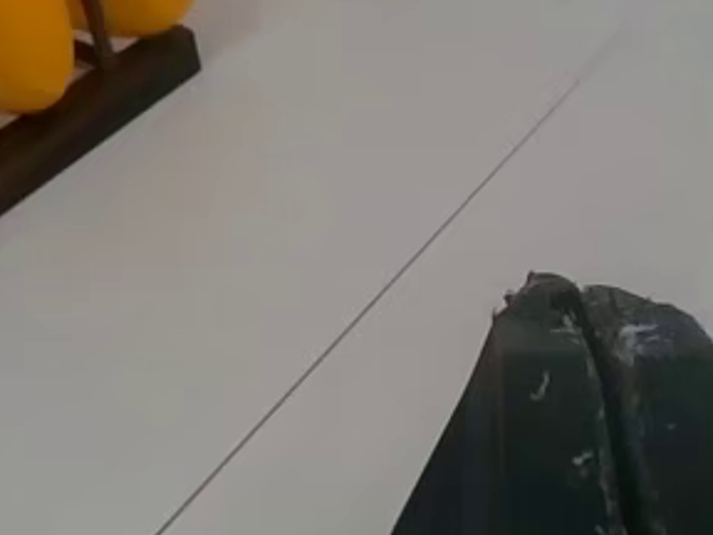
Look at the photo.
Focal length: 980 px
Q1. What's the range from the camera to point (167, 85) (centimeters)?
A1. Roughly 45.9 centimeters.

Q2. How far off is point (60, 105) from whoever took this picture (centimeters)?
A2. It's 43.0 centimeters away.

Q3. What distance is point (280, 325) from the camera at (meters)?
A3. About 0.355 meters.

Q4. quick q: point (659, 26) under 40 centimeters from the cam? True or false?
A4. False

